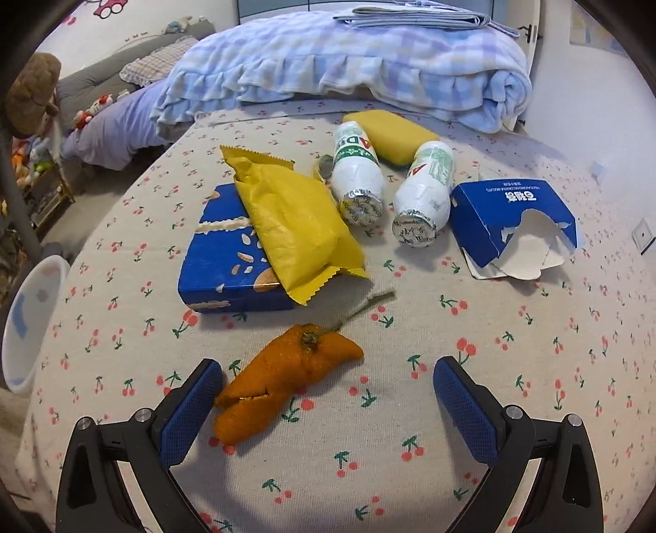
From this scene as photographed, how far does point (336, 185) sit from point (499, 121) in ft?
0.896

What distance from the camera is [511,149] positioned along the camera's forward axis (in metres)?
0.267

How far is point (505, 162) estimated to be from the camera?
9.36 inches

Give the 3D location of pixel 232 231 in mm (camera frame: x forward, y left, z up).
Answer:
(129, 54, 31)

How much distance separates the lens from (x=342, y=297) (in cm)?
13.5

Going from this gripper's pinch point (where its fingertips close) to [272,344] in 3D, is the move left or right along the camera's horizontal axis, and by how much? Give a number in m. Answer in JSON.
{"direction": "left", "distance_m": 0.026}

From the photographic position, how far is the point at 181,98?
31.1 cm

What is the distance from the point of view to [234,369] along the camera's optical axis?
11.3cm

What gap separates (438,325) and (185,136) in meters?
0.403

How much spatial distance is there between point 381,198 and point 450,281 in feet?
0.214

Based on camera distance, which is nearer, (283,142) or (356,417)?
(356,417)

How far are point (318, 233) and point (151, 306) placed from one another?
0.375 feet

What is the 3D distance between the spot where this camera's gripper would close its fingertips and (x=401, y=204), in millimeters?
96

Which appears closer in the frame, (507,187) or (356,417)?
(356,417)

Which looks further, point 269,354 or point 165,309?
point 165,309

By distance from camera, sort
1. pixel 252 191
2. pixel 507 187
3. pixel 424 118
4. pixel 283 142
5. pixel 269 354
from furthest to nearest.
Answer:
pixel 424 118 → pixel 283 142 → pixel 507 187 → pixel 252 191 → pixel 269 354

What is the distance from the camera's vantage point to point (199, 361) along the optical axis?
0.114m

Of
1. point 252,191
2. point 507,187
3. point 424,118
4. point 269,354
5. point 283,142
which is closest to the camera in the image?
point 269,354

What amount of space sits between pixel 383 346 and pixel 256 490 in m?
0.092

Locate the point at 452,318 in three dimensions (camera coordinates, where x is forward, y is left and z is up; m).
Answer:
(0.127, -0.067, -0.016)

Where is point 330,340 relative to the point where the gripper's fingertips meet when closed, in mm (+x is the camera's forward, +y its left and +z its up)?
(-21, 1, 14)

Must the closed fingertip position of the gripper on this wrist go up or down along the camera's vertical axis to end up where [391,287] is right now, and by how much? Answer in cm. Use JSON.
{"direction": "up", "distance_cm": 3.7}

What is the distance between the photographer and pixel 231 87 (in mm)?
275

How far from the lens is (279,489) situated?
8.2 centimetres

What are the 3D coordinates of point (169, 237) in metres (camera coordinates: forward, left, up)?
(0.163, 0.124, 0.039)

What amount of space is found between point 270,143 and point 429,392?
0.272m

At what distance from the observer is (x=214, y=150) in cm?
24.1
